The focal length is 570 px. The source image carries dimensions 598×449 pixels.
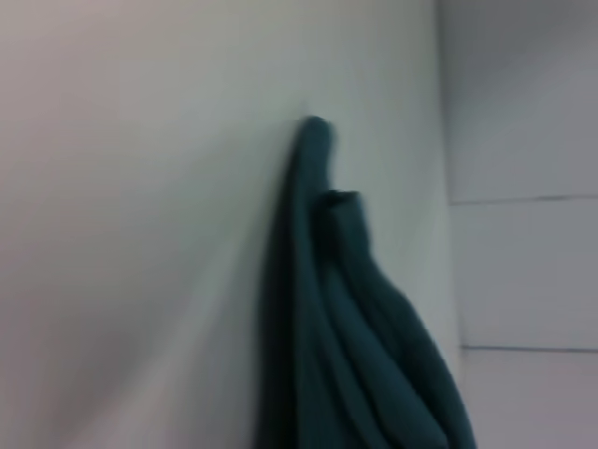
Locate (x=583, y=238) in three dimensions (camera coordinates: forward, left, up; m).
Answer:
(1.038, -0.525, -0.019)

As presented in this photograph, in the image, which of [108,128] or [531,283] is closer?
[108,128]

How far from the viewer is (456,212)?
1.077m

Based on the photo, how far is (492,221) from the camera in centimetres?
106.7

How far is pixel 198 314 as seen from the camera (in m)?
0.186

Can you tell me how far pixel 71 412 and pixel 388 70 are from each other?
45.2cm

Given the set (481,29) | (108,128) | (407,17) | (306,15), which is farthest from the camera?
(481,29)

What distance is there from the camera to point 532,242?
1072 mm

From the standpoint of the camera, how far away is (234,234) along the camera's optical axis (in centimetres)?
21.3

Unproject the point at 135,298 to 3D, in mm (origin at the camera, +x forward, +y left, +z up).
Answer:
(156, 43, -19)

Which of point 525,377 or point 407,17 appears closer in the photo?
point 407,17

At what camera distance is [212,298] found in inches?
7.68

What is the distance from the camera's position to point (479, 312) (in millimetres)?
1198

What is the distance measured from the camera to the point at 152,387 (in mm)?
161

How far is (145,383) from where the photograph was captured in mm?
158

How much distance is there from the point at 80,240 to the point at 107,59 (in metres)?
0.047

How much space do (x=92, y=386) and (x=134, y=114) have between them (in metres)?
0.072

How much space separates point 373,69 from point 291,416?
297 millimetres

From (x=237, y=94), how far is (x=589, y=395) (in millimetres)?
1114

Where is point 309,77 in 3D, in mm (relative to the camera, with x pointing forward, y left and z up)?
(305, -9, 81)

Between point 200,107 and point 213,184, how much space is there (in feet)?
0.088

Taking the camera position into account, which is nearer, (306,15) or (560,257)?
(306,15)

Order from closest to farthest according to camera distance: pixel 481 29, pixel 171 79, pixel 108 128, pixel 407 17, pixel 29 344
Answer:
1. pixel 29 344
2. pixel 108 128
3. pixel 171 79
4. pixel 407 17
5. pixel 481 29
